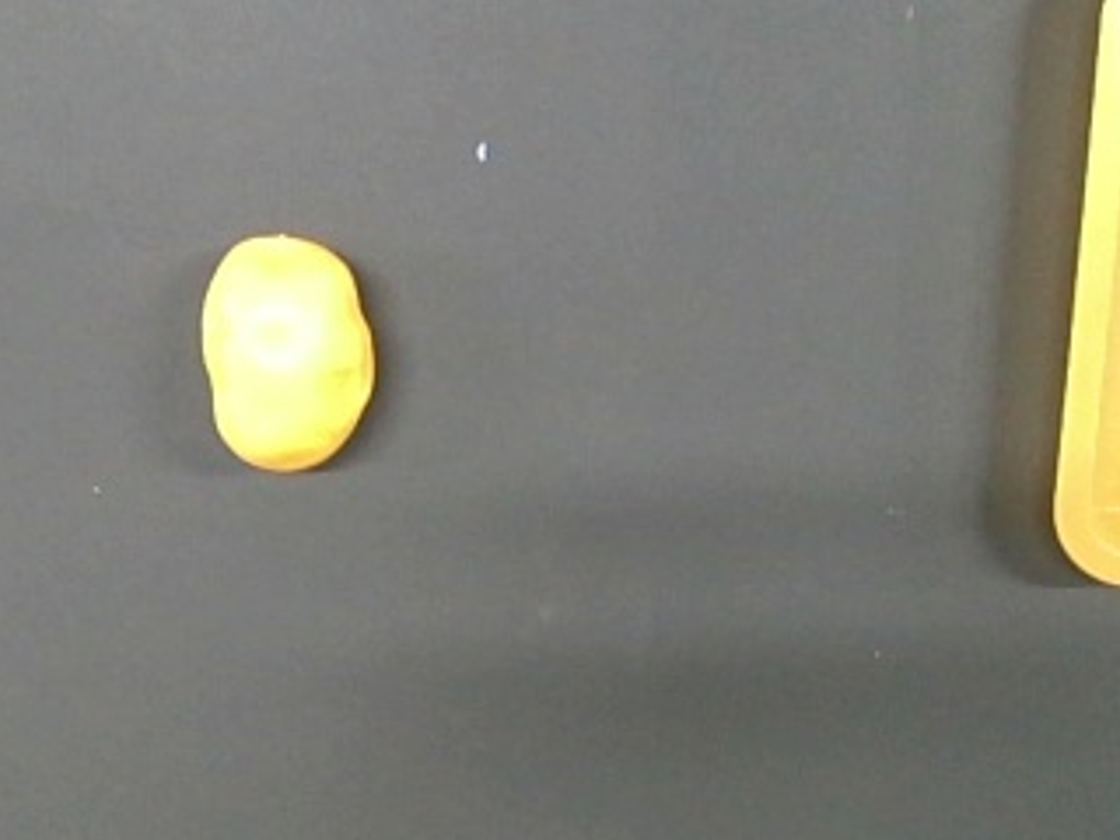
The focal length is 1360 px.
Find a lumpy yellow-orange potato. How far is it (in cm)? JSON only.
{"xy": [281, 316], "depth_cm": 52.3}
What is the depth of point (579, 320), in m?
0.569
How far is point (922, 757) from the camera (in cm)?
60.6
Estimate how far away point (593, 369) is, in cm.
57.3
